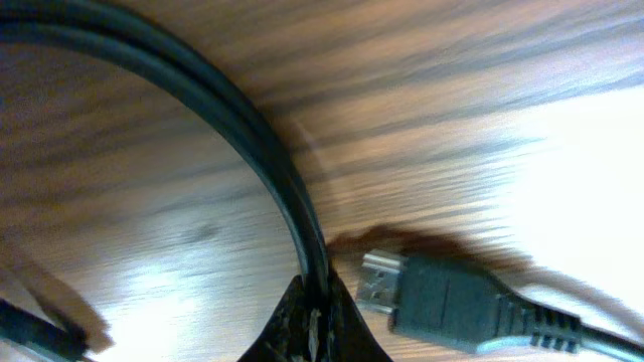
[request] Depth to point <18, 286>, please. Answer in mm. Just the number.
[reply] 118
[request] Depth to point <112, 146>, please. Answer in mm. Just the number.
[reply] 88
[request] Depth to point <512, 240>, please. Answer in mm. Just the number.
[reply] 83
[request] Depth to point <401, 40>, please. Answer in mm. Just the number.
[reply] 67
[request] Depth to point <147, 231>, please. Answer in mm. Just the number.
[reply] 98
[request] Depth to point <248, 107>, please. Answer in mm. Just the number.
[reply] 76
